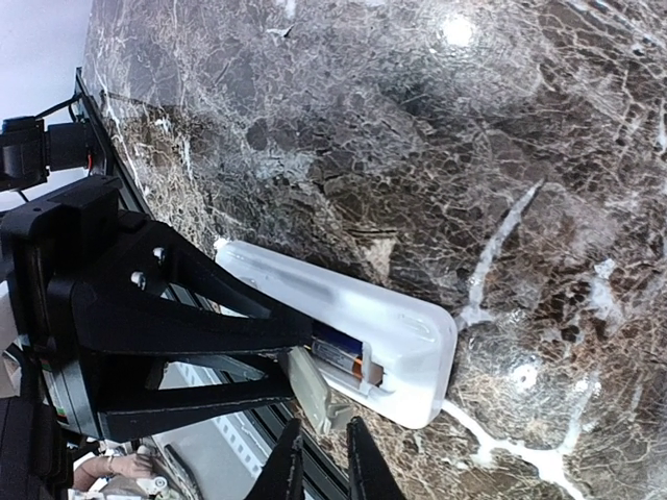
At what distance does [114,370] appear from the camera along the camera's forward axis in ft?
0.38

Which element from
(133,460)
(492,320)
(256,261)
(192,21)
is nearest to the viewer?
(492,320)

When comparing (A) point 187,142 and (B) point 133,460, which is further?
(B) point 133,460

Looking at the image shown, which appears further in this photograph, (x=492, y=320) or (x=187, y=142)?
(x=187, y=142)

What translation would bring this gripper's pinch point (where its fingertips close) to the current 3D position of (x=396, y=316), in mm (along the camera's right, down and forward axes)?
(24, -30, 21)

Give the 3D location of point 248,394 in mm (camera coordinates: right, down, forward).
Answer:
(-28, 54, 125)

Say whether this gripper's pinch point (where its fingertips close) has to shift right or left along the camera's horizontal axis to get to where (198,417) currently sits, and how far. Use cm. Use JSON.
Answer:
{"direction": "left", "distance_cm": 4.6}

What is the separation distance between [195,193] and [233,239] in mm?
49

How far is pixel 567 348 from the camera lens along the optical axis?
89 millimetres

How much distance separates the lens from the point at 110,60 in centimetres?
31.4

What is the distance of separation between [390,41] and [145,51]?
0.24 m

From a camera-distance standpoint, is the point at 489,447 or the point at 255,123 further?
the point at 255,123

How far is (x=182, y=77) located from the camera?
0.672 ft

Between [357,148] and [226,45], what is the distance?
0.11m

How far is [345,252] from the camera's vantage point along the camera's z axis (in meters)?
0.14

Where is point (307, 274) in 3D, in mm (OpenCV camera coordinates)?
(-6, 9, 142)

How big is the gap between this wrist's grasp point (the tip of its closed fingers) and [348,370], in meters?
0.04

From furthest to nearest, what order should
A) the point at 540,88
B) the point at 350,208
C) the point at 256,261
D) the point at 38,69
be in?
the point at 38,69 → the point at 256,261 → the point at 350,208 → the point at 540,88

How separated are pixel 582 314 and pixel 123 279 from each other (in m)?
0.14

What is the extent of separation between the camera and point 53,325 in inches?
3.30

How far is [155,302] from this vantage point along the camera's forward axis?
0.323 ft

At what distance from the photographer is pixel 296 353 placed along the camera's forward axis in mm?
127

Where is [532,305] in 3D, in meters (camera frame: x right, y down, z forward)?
(0.064, 0.017, 0.096)

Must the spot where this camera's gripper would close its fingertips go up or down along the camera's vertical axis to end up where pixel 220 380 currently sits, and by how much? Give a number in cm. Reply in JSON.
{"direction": "down", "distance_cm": 4.8}

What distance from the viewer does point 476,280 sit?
4.24 inches

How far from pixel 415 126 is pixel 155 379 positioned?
13.6 cm

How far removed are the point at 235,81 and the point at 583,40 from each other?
157mm
